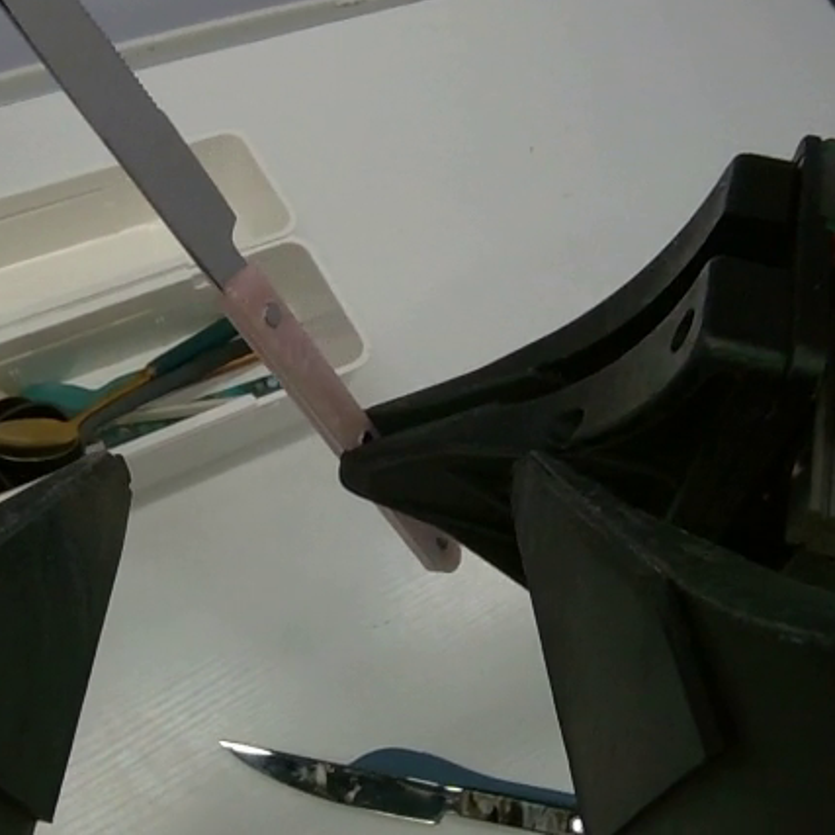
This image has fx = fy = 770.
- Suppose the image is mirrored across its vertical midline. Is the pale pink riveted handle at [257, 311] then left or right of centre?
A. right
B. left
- A
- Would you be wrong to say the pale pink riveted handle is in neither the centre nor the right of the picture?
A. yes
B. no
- B
